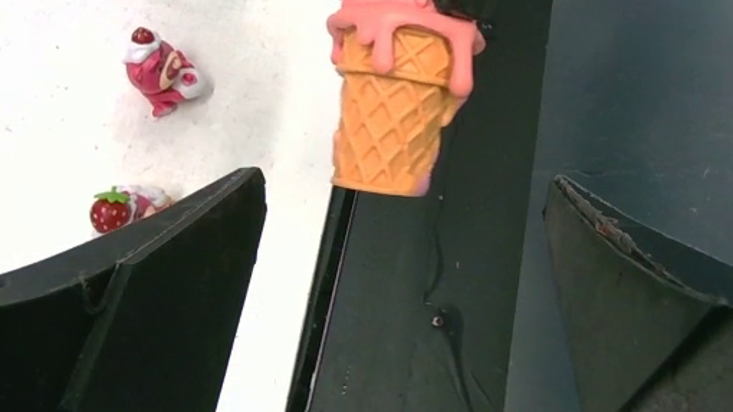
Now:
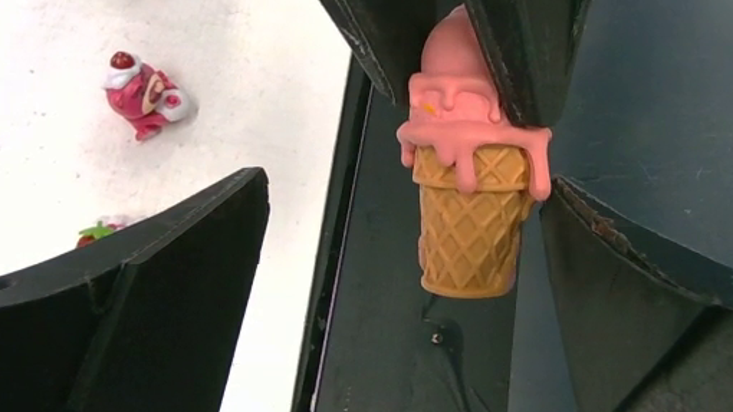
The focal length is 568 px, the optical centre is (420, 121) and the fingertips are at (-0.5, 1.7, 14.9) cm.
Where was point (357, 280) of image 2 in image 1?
[361, 260]
